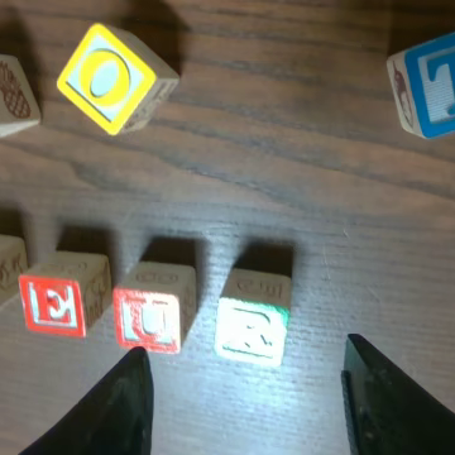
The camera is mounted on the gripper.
The separation between the fingertips and the cube located at x=451, y=73 measures 4.5 inches.
For the fingertips to be even with the green-faced block located at x=255, y=296, the arm must advance 2.9 inches.
The lateral move that lines the hand up with the green-faced block located at x=255, y=296 is 0.3 inches right.
